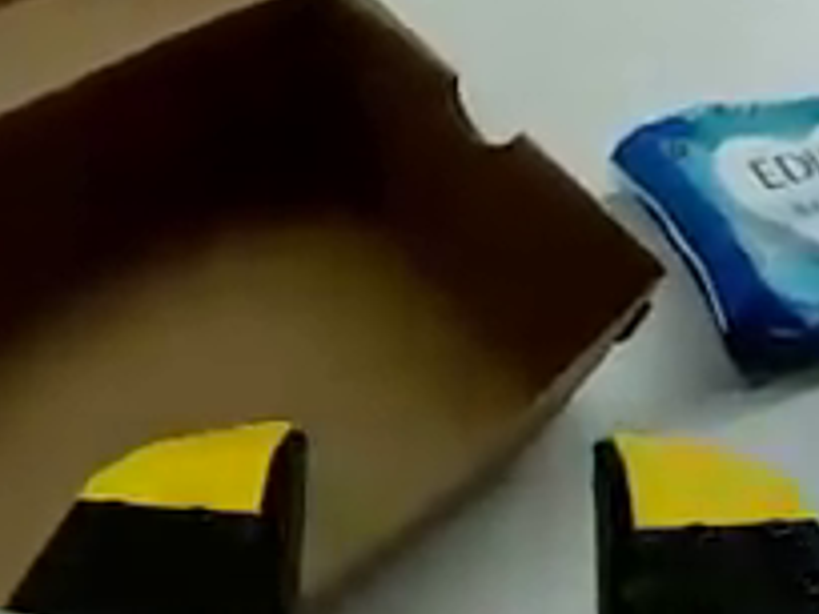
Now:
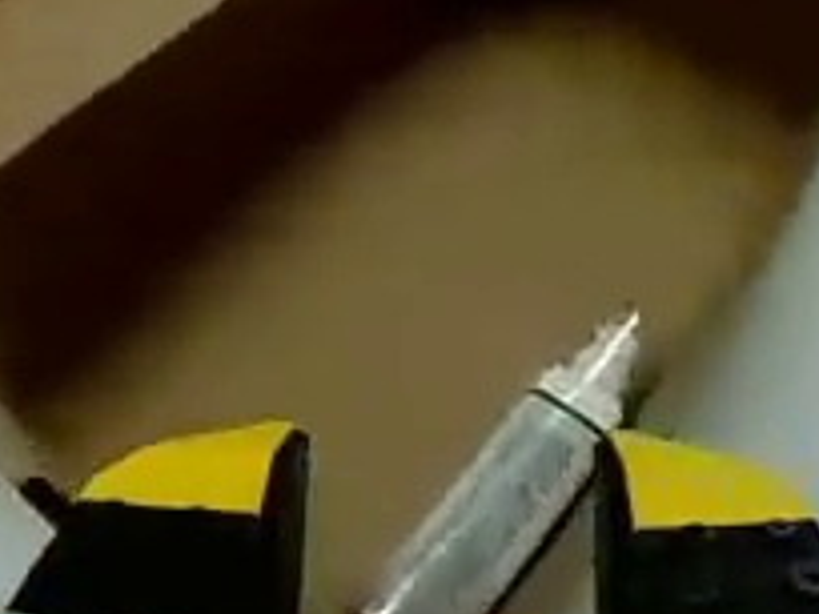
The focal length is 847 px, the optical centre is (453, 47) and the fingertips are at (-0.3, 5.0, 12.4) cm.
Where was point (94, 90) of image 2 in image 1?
out of view
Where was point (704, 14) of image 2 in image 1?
[464, 256]
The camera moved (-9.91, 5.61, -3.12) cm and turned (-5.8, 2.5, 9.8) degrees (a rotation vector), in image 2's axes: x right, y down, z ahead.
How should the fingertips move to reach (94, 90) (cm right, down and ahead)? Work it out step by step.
Same point in image 1: out of view, so can't triangulate
Depth by eye ≈ 19.8 cm
Right of the camera ≈ -9.0 cm
Down from the camera ≈ 1.1 cm
From the fingertips = (right, down, depth) − fingertips = (-9.0, 1.1, 19.8) − (-0.3, 5.0, 12.4) = (-8.7, -3.9, 7.4) cm
If I closed now, would that point be between the fingertips? no
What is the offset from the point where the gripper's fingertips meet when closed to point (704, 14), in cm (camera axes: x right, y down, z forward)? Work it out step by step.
Same point in image 1: (464, 256)
Lens distortion: small
With the camera's turn undone = (464, 256) rotated by (5.8, -2.5, -9.8) degrees = (455, 166)
Disparity in x = 455 − 704 = -249 px
Pixels from centre = 455 − 453 = 2 px
Depth = (focal length × move right − pixels from centre × move ahead) / disparity = (847 × (-9.91) − 2 × (-3.12)) / (-249) = (-8393.77 − (-6.24)) / (-249) = -8387.53 / (-249) = 33.7 cm
Right of the camera ≈ 10.3 cm
Down from the camera ≈ -1.4 cm
From the fingertips = (right, down, depth) − fingertips = (10.3, -1.4, 33.7) − (-0.3, 5.0, 12.4) = (10.6, -6.4, 21.3) cm
If I closed now, would that point be between the fingertips? no
